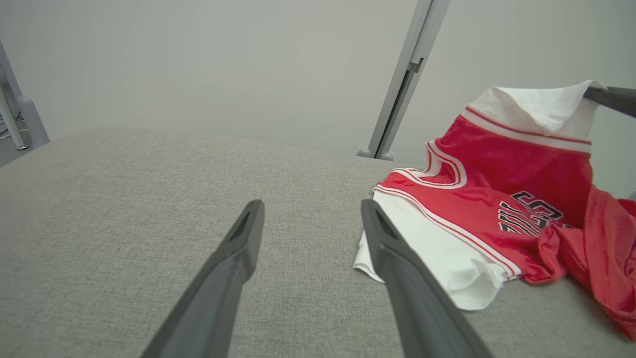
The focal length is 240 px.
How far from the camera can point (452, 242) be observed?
238 mm

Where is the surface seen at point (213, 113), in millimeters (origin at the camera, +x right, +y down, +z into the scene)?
(-283, -207, 648)

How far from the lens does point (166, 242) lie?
185mm

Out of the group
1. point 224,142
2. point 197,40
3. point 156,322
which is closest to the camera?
point 156,322

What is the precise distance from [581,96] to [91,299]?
48.2cm

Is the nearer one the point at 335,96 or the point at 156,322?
the point at 156,322

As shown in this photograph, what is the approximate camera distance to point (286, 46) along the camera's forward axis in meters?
0.564

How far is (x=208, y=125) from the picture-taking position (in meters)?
0.668

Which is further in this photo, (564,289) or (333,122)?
(333,122)

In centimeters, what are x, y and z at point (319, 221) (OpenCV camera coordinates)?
(0.1, 3.0, 23.5)

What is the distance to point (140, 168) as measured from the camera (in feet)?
0.852

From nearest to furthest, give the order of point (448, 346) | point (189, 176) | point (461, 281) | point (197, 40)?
point (448, 346)
point (461, 281)
point (189, 176)
point (197, 40)

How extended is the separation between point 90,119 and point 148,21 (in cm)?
33.2

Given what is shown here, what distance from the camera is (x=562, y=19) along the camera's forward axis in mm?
533

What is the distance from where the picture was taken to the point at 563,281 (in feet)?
0.758

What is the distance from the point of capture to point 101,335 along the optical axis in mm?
130

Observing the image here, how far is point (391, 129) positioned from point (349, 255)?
56.9cm

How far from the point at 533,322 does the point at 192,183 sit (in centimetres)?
33.2

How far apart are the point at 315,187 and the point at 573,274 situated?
0.919ft

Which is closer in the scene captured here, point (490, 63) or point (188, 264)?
point (188, 264)

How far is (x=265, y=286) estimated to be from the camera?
0.171 metres

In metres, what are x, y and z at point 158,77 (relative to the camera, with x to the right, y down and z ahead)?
(-0.398, -0.281, 0.590)

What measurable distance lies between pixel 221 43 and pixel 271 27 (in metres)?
0.123
